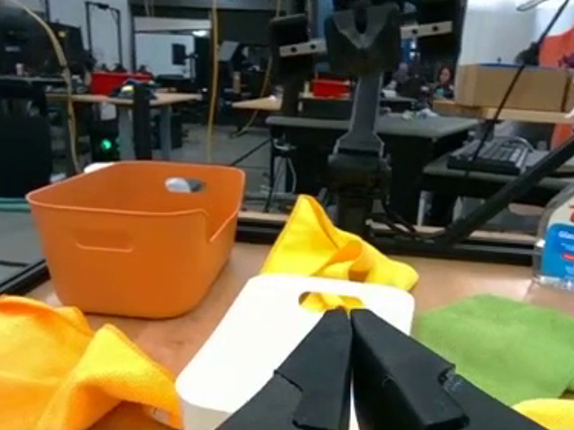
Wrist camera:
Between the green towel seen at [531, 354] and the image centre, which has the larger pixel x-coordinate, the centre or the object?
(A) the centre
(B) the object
B
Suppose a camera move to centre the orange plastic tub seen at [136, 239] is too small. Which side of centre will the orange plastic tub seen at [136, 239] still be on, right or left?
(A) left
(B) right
A
